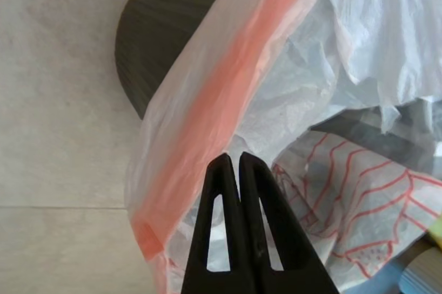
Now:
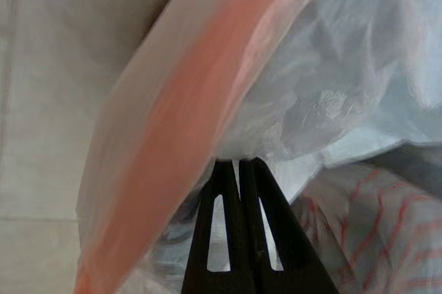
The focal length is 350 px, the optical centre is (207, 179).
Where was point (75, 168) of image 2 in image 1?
[57, 156]
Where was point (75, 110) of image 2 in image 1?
[56, 102]
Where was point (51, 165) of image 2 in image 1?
[35, 154]
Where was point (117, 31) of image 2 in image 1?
[90, 29]
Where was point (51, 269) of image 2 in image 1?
[39, 256]
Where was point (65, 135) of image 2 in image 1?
[47, 126]
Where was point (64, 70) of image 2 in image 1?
[43, 66]
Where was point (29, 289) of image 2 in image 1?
[20, 276]
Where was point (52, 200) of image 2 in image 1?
[38, 188]
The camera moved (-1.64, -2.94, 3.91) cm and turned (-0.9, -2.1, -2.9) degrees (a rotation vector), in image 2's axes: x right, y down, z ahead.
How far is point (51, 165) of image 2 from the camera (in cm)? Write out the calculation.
In image 1: (35, 154)
Lens distortion: small
With the camera's turn undone = (35, 154) rotated by (0.9, 2.1, 2.9) degrees = (52, 141)
Shift in y = 141 - 165 = -24 px
Pixels from centre = 141 - 179 = -38 px
Depth = (focal length * move down - pixels from centre * move ahead) / shift = (350 * (-2.94) - (-38) * 3.91) / (-24) = (-1029 - (-148.58)) / (-24) = -880.42 / (-24) = 36.7 cm
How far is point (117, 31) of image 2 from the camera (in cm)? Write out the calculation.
In image 1: (90, 29)
Lens distortion: small
With the camera's turn undone = (90, 29) rotated by (0.9, 2.1, 2.9) degrees = (111, 19)
Shift in y = 19 - 31 = -12 px
Pixels from centre = 19 - 179 = -160 px
Depth = (focal length * move down - pixels from centre * move ahead) / shift = (350 * (-2.94) - (-160) * 3.91) / (-12) = (-1029 - (-625.6)) / (-12) = -403.4 / (-12) = 33.6 cm
